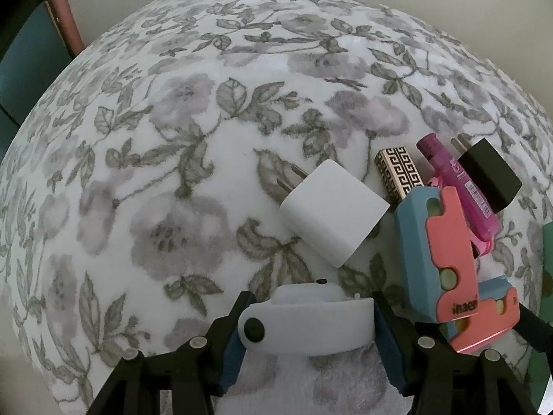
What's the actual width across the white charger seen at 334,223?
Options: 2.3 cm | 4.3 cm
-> 4.3 cm
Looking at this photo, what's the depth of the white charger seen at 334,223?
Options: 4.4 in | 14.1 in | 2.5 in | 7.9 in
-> 4.4 in
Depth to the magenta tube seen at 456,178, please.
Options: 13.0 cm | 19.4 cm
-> 13.0 cm
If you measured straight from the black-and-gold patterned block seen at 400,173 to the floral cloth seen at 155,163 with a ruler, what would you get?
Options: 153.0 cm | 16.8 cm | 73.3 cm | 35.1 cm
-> 16.8 cm
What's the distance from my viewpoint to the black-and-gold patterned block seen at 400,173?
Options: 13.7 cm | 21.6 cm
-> 13.7 cm
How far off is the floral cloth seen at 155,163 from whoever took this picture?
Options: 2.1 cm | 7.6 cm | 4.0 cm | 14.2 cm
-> 14.2 cm
